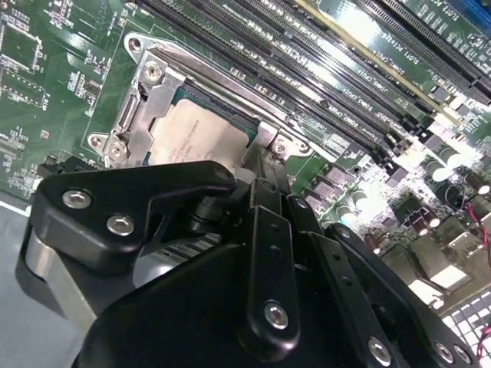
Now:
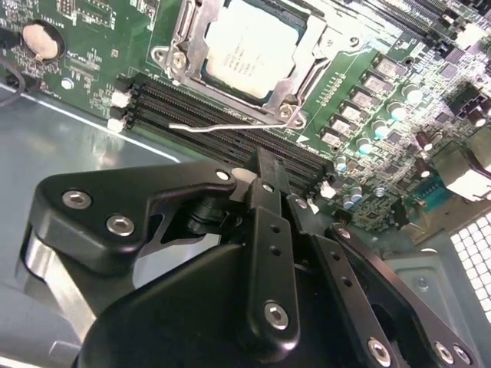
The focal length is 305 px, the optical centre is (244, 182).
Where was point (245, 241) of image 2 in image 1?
on the gripper
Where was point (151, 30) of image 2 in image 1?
[89, 116]
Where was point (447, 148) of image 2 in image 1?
[394, 250]
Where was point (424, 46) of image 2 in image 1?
[371, 158]
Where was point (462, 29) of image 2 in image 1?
[405, 151]
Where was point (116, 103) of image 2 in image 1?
hidden
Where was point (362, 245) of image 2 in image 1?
on the gripper
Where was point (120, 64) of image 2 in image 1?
[50, 145]
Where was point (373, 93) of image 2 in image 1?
[323, 196]
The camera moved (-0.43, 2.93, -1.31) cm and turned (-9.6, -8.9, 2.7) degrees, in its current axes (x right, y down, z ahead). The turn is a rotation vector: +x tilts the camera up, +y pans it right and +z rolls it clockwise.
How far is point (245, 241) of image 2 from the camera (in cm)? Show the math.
In image 1: it moves with the camera, so can't triangulate
Estimated depth ≈ 8.9 cm
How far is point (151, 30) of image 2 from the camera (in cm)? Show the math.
In image 1: (89, 116)
Lens distortion: small
Without the rotation = (89, 116) rotated by (9.6, 8.9, -2.7) degrees = (135, 73)
Parallax in y = 73 - 30 = 43 px
Pixels from centre = 73 - 182 = -109 px
Depth = (focal length * move down - pixels from centre * move ahead) / parallax = (305 * 2.93 - (-109) * (-1.31)) / 43 = (893.65 - 142.79) / 43 = 750.86 / 43 = 17.5 cm
